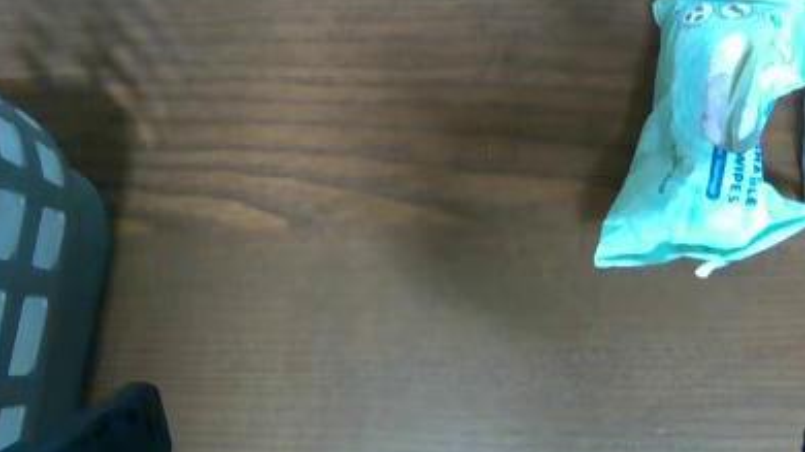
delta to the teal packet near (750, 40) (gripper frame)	right 10 centimeters / up 1 centimeter / forward 17 centimeters
